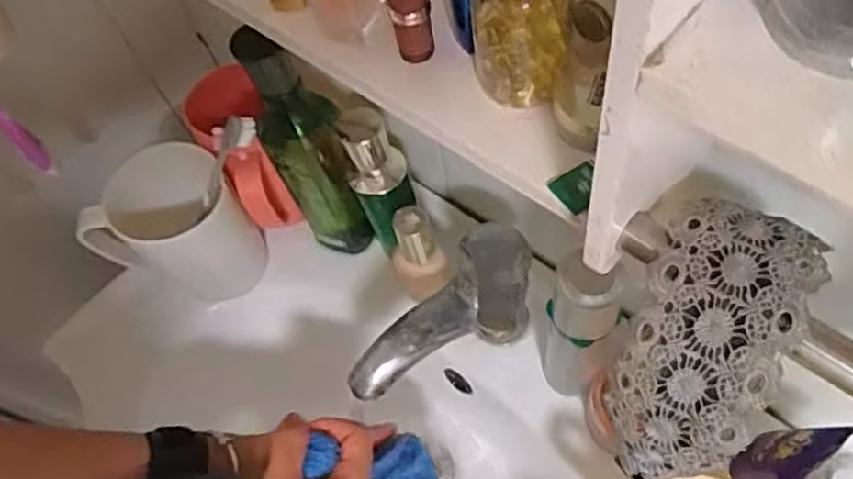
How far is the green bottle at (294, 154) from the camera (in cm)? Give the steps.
Endpoints: (272, 40), (340, 253)
Actual span ≈ 16.8 cm
Span in the image = √((340 − 272)² + (253 − 40)²) = 224 px
Focal length ≈ 690 px
Depth = focal length × actual span / span in the image = 690 × 16.8 / 224 = 51.8 cm
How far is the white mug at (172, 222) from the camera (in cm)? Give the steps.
Endpoints: (103, 188), (266, 270)
Actual span ≈ 14.9 cm
Span in the image = √((266 − 103)² + (270 − 188)²) = 182 px
Depth = focal length × actual span / span in the image = 690 × 14.9 / 182 = 56.5 cm
